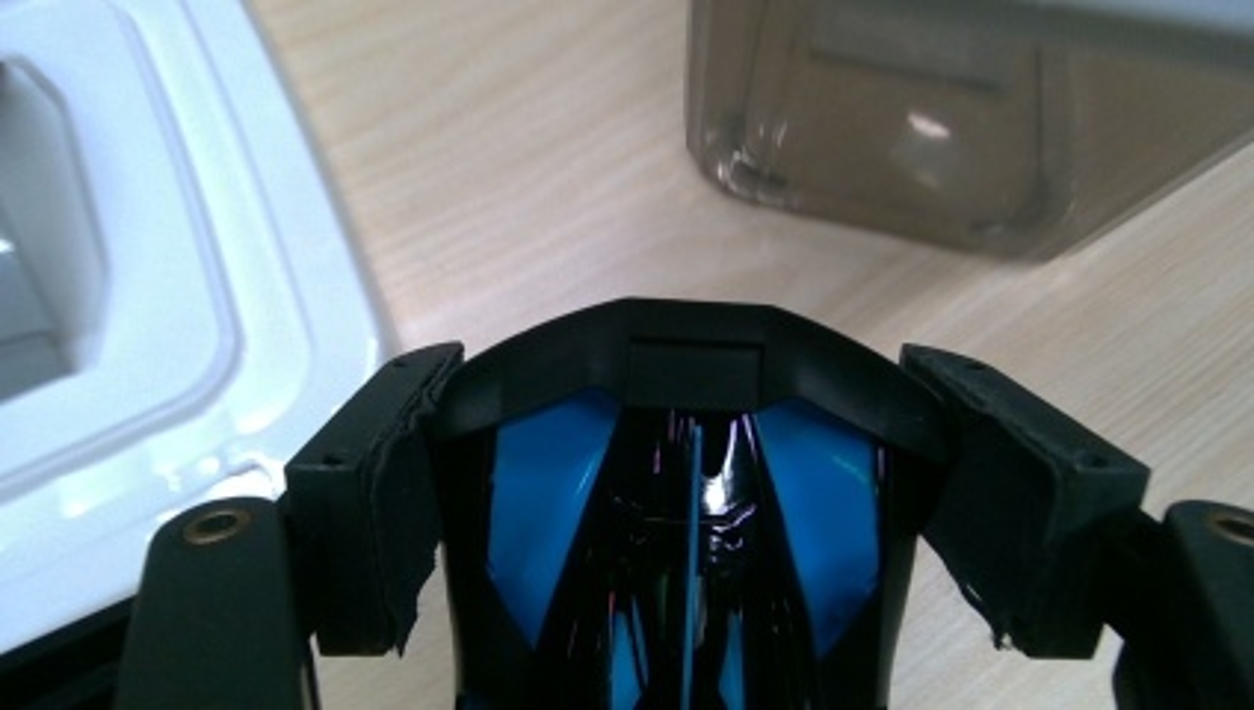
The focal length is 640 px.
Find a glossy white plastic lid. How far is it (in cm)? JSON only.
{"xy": [223, 338], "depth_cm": 17.9}
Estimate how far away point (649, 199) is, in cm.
20.1
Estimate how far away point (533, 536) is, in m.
0.078
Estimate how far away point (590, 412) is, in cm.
7.7
